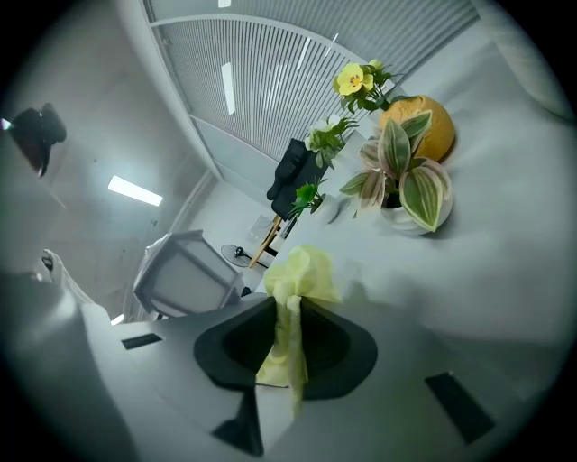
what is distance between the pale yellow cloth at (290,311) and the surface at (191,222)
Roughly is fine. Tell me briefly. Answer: About 4.02 m apart.
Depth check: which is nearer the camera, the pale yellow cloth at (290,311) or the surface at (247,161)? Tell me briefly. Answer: Looks like the pale yellow cloth at (290,311).
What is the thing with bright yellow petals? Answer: A flower
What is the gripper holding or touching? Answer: A pale yellow cloth
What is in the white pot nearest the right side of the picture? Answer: It is a plant with broad, striped green and pale leaves.
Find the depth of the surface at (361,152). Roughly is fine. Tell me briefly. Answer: Close to 0.10 m.
